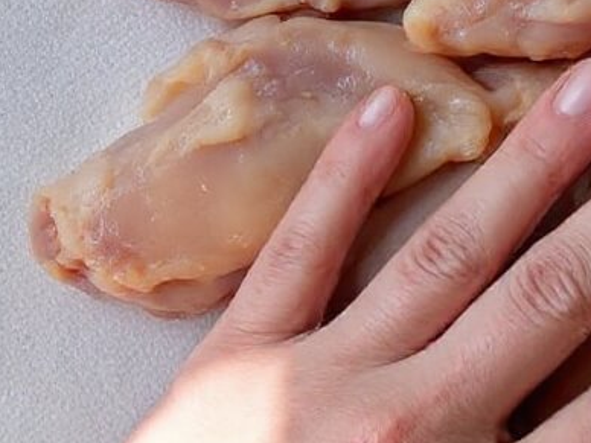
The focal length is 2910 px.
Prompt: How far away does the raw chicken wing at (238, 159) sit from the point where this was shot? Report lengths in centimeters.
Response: 58.3 cm.

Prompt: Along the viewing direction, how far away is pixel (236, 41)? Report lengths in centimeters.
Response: 59.8 cm.

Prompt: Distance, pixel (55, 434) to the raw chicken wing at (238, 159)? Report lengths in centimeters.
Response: 7.5 cm.

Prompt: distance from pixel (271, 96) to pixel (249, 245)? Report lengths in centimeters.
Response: 3.1 cm.

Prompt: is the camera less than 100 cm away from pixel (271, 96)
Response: Yes.

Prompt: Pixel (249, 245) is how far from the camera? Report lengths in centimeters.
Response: 58.7 cm.

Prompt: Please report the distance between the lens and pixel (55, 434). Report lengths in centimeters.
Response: 61.2 cm.

